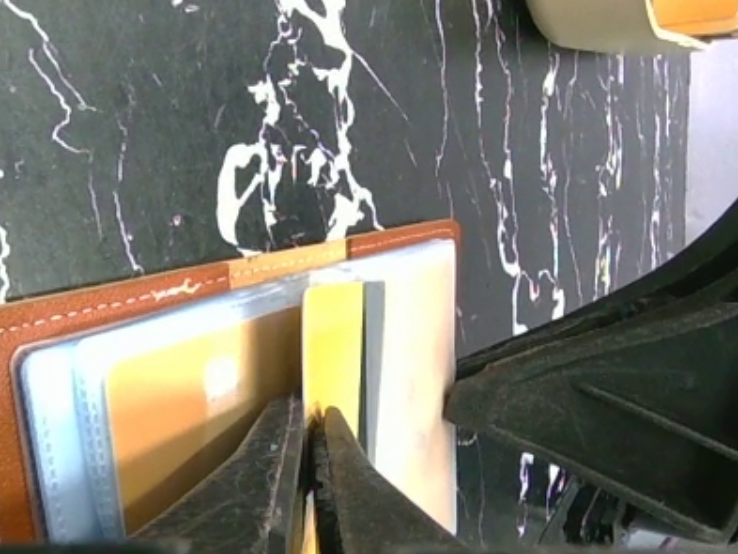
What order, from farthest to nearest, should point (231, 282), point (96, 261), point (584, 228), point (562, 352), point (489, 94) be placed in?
point (584, 228)
point (489, 94)
point (562, 352)
point (231, 282)
point (96, 261)

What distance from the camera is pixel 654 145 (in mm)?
495

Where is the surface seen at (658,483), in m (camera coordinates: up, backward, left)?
(-0.057, -0.202, -0.079)

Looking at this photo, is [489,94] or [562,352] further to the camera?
[489,94]

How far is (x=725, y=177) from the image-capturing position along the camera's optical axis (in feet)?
2.089

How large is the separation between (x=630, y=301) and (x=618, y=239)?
0.228m

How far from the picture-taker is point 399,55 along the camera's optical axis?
20.0 centimetres

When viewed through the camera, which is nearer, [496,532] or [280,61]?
[280,61]

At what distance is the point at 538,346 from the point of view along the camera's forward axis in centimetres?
21.6

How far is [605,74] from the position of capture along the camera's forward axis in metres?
0.381

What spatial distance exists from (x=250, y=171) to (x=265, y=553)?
9.1 cm

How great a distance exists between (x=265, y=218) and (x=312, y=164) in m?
0.021

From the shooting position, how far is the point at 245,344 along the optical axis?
0.143m

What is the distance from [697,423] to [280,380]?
114mm

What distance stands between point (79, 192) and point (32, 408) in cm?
3.5

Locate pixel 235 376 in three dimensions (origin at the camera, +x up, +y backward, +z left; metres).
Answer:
(-0.019, -0.141, 0.026)

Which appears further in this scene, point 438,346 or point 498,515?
point 498,515

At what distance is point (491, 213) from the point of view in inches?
10.36

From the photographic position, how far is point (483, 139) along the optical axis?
25.4cm

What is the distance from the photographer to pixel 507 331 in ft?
0.933

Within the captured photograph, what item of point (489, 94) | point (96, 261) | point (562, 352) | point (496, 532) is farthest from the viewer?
point (496, 532)

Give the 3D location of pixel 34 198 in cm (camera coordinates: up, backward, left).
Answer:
(1.2, -10.8, 5.0)

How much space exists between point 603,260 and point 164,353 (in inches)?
12.74
